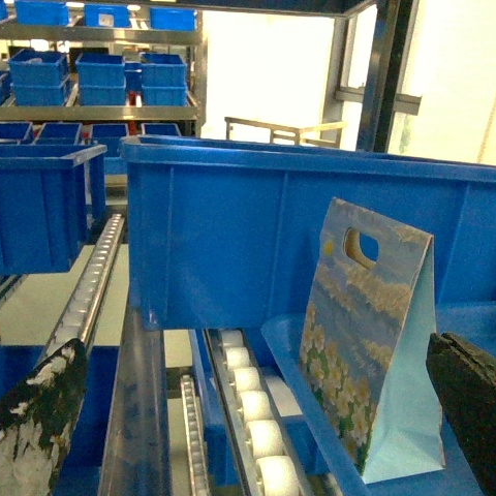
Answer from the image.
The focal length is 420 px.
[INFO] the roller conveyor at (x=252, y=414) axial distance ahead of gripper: 0.140 m
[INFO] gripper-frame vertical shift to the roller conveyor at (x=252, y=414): 0.201 m down
